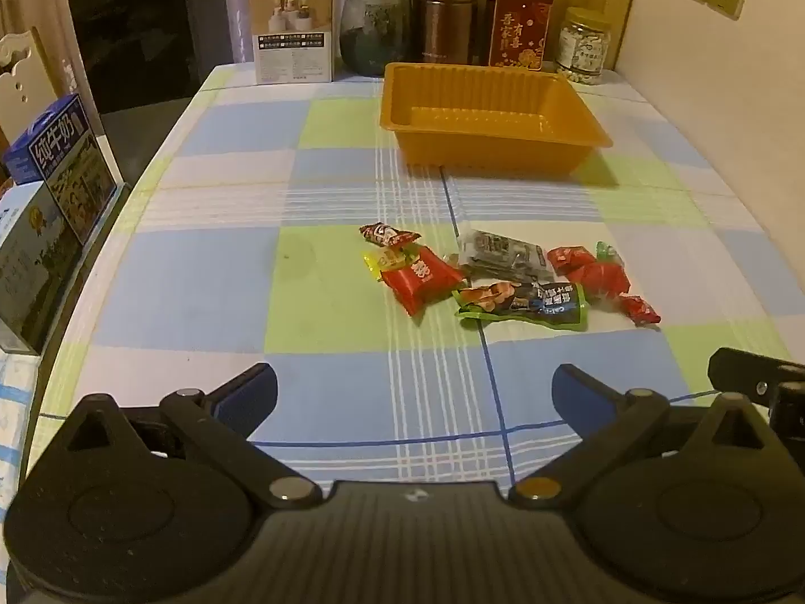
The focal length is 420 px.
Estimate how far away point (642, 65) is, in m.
0.71
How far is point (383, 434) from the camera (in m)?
0.28
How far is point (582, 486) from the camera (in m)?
0.06
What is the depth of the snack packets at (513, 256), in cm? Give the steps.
Physical size ≈ 8.1 cm
Endpoints: (459, 252), (548, 260)
Size in the image = √((548 - 459)² + (260 - 252)²) = 89 px
Distance from the camera = focal length × physical size / size in the image = 420 × 8.1 / 89 = 38.2 cm
